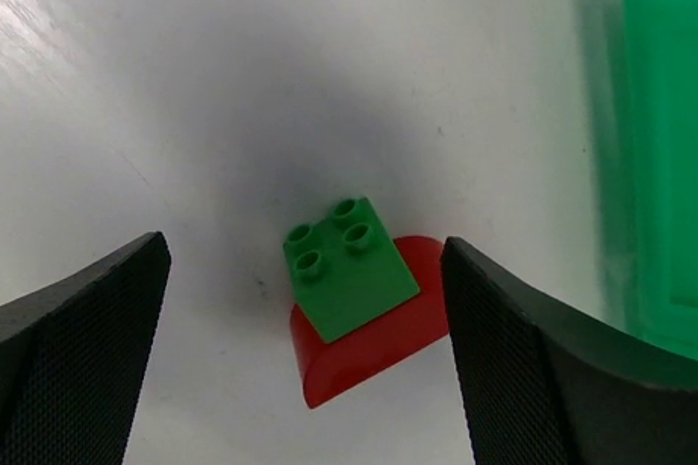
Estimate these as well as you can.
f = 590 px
- With a tolerance of 4cm, is the gripper pointed at the small green lego @ (349, 270)?
A) No
B) Yes
- B
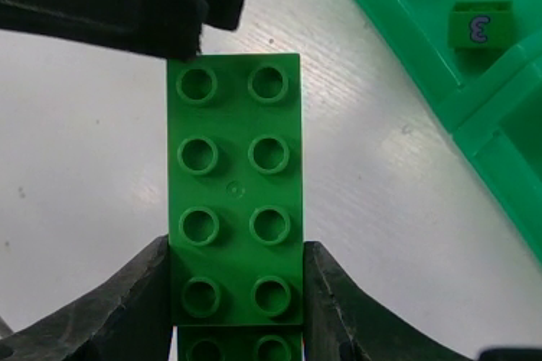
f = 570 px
- With a tolerance of 2cm, is the gripper pointed at the long green lego @ (234, 104)?
A) Yes
B) No
- B
